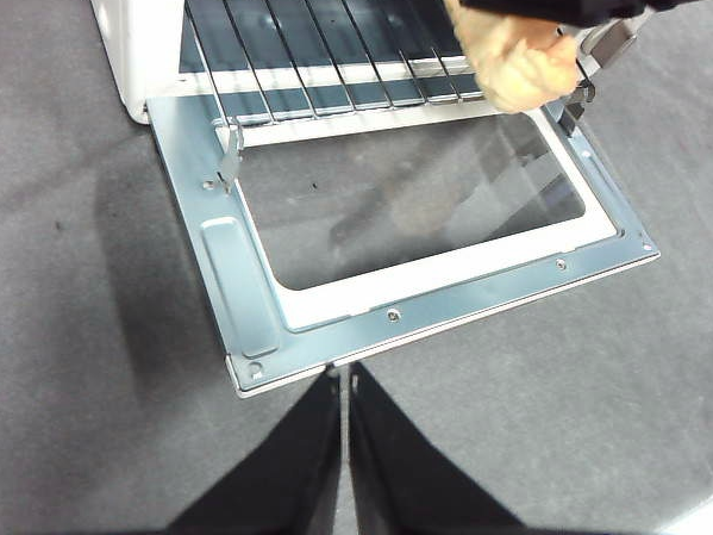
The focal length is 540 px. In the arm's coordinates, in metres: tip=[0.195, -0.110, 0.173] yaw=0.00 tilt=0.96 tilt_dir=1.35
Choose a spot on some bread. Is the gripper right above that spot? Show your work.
Bread: pixel (516, 63)
Where the gripper would land: (249, 475)
Offset right in the image: about 0.108 m
Offset up in the image: about 0.191 m
Image right, in the arm's axes = (cos(yaw), sin(yaw)) = (cos(0.00), sin(0.00)) = (1.000, 0.000)
Image up, in the arm's axes = (-sin(yaw), cos(yaw)) = (0.000, 1.000)
Move = offset right * image right + offset up * image up = 0.108 * (1.000, 0.000) + 0.191 * (0.000, 1.000) = (0.108, 0.191) m
Target = tip + move = (0.195, -0.110) + (0.108, 0.191) = (0.303, 0.081) m
Distance to move = sqrt(0.108^2 + 0.191^2) = 0.219 m
Lined up (within 0.02 m)? 0.219 >= 0.02, so no
